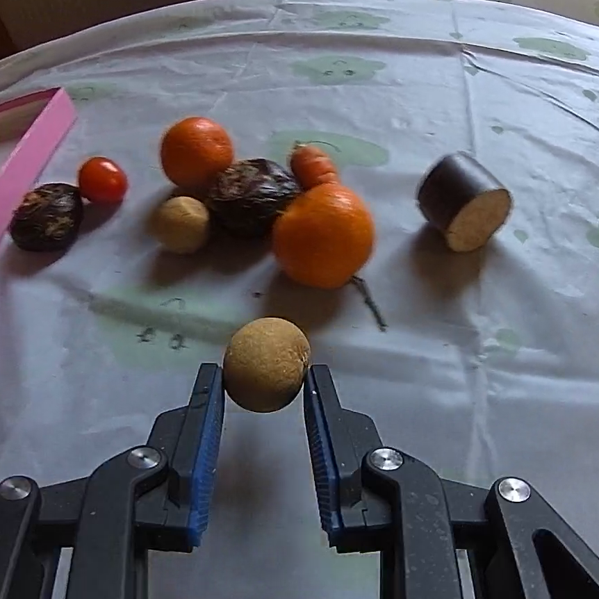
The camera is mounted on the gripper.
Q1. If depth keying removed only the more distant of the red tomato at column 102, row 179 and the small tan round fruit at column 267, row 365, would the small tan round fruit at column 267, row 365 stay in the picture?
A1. Yes.

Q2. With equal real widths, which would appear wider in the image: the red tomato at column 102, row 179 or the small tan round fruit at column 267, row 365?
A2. The small tan round fruit.

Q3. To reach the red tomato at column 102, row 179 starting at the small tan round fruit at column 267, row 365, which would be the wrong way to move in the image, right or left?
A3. Right.

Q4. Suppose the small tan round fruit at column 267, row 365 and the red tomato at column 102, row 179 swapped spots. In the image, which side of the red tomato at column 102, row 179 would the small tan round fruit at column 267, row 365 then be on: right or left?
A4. Left.

